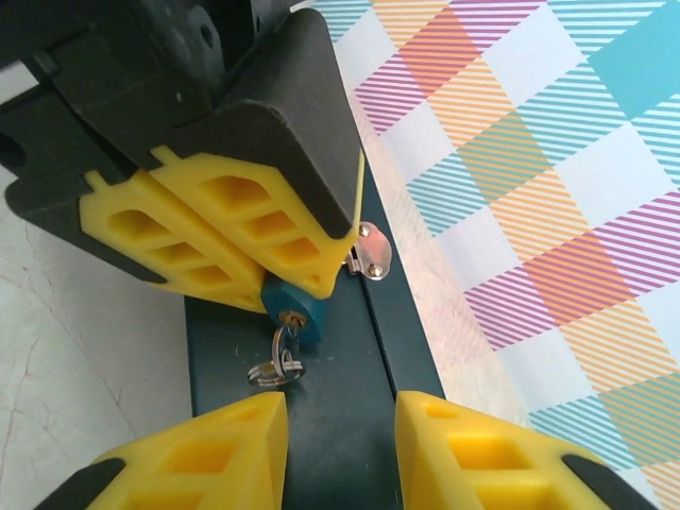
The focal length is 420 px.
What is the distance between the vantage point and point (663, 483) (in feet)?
1.516

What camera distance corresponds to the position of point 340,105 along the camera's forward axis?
0.315 feet

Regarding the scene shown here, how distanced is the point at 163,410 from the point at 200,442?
157 millimetres

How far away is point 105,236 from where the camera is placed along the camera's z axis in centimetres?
8.1

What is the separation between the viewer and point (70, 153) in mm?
63

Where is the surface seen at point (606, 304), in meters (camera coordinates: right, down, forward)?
(0.313, 0.055, 0.477)

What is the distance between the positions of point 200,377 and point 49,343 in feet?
0.394

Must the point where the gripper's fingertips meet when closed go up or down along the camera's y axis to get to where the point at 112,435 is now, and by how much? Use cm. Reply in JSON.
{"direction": "down", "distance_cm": 4.5}

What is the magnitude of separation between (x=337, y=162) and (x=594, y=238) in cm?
49.7

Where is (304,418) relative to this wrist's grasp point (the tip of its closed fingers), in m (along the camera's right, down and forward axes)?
(-0.010, 0.008, 0.019)

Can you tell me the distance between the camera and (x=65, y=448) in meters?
0.172

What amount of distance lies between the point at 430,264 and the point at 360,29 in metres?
0.380

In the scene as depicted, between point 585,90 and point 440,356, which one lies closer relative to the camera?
point 440,356

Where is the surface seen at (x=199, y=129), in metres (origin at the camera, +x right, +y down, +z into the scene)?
(-0.019, -0.018, 0.059)

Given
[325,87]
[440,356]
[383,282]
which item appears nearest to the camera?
[325,87]

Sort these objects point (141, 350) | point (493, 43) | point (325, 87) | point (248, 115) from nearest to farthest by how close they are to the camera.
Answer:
point (248, 115) < point (325, 87) < point (141, 350) < point (493, 43)

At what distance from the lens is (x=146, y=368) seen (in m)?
0.211

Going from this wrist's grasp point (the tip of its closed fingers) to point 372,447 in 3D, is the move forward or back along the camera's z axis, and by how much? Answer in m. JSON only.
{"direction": "forward", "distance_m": 0.021}

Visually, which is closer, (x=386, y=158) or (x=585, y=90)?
(x=585, y=90)

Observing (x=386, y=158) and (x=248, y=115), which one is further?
(x=386, y=158)

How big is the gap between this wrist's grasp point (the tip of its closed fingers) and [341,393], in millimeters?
26

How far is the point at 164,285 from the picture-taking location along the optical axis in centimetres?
10.1

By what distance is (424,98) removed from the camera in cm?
58.2

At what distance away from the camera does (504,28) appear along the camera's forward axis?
0.516 m

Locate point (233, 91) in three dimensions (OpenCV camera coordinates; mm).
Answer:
(-15, -24, 60)

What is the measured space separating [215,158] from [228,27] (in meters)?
0.026

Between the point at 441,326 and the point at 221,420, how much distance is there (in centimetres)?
41.4
